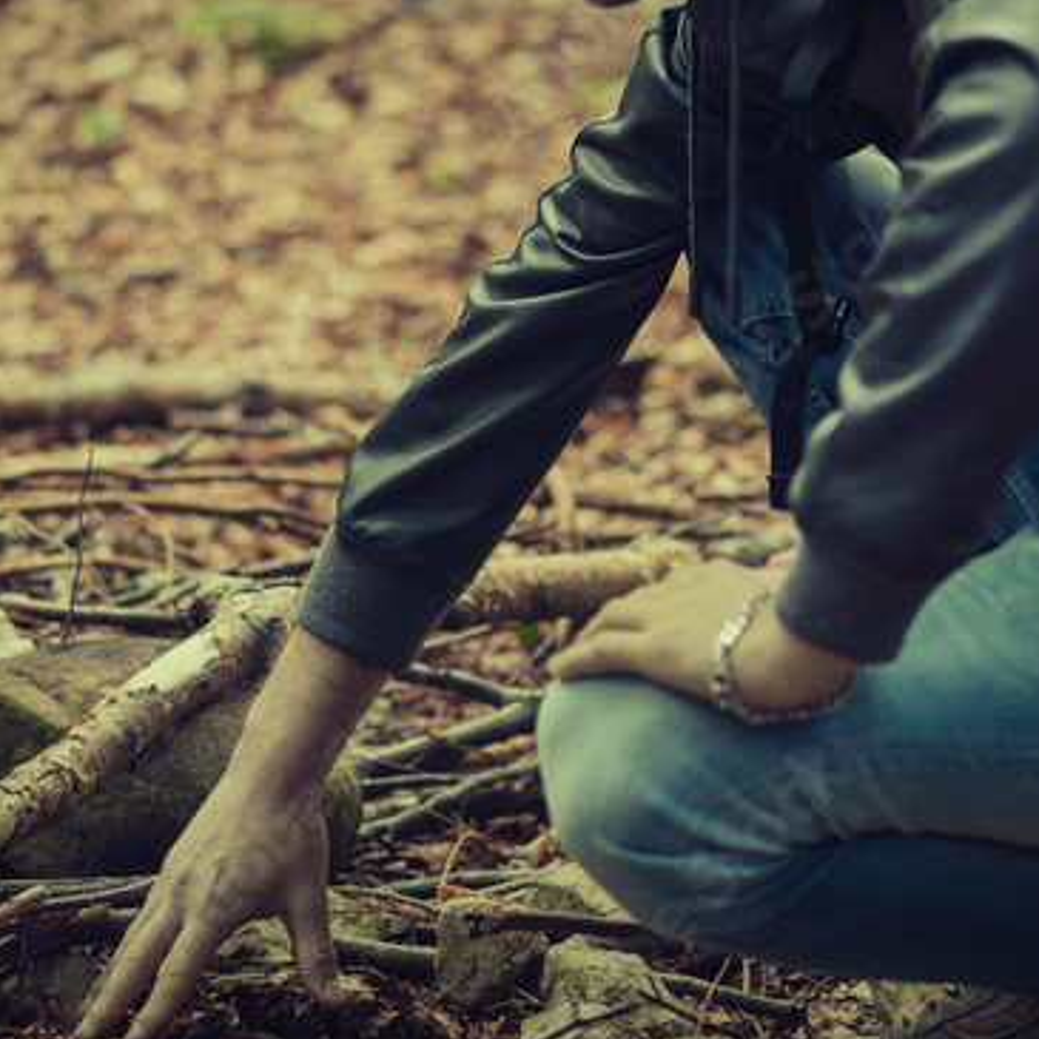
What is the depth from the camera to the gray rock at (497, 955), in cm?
256.6
